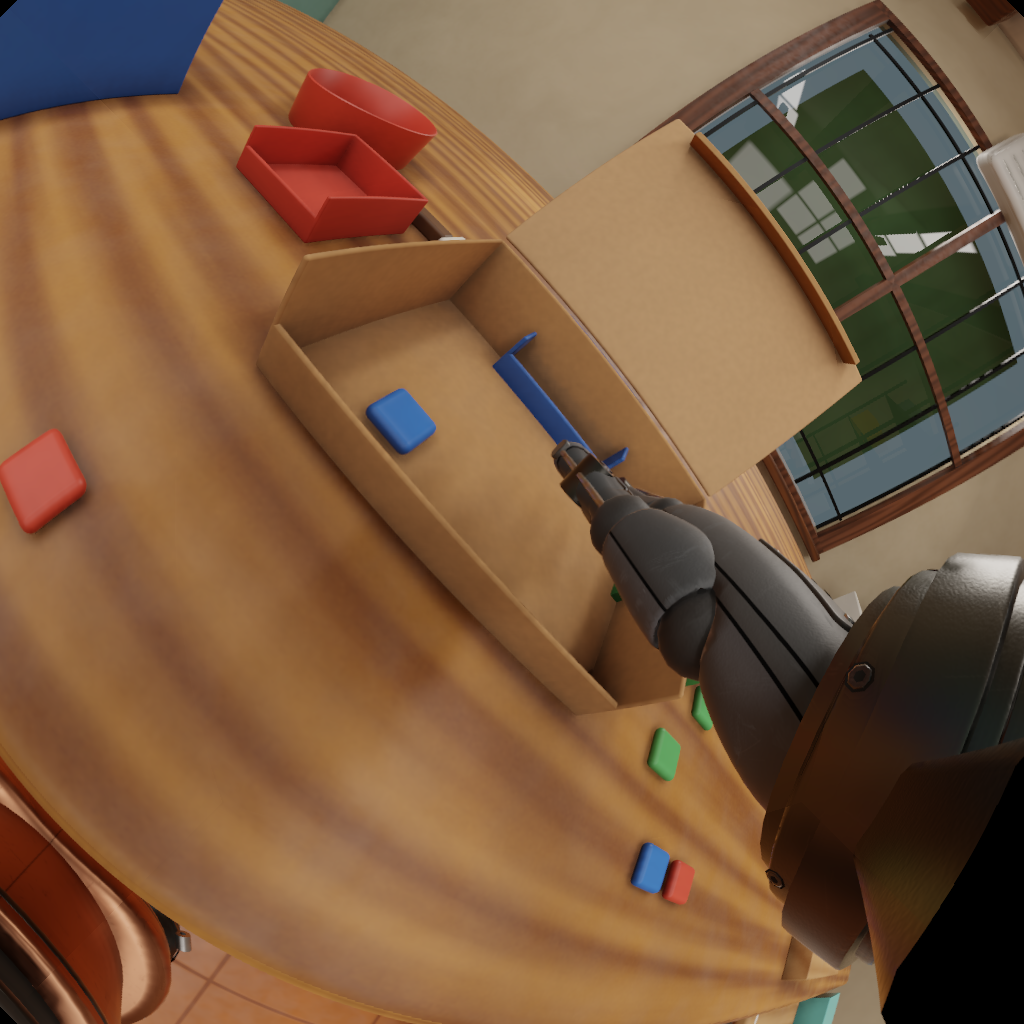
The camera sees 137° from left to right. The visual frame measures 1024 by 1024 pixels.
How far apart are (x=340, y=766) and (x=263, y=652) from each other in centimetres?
4.5

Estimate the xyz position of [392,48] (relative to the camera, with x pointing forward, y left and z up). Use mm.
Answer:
(1206, 614, 2383)

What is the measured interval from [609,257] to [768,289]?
0.106 metres

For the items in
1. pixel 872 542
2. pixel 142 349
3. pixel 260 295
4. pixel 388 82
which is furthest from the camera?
pixel 872 542

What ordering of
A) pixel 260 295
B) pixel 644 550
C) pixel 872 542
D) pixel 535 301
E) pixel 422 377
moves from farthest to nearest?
pixel 872 542 → pixel 535 301 → pixel 422 377 → pixel 260 295 → pixel 644 550

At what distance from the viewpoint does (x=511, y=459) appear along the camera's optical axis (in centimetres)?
23.9

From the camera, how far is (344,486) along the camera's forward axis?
0.163 metres

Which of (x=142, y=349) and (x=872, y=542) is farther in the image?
(x=872, y=542)

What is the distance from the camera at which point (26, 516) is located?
2.62 inches

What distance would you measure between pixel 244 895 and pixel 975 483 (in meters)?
2.699

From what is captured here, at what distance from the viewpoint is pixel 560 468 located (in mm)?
148

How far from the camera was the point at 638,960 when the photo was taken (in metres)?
0.140

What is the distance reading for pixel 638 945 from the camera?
146 mm

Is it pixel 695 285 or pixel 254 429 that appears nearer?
pixel 254 429

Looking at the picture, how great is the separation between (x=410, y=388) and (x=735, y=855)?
1.371 feet

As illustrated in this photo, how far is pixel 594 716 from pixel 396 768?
0.372 feet

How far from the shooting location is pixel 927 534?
1.510 meters

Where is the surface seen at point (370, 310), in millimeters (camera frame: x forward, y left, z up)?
(192, 71, 101)

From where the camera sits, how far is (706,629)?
7.1 cm

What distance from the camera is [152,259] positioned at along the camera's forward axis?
0.412ft

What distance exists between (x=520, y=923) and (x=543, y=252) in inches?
13.84

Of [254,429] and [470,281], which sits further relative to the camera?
[470,281]

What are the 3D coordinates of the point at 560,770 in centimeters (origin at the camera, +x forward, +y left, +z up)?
(17.4, -2.3, -12.0)
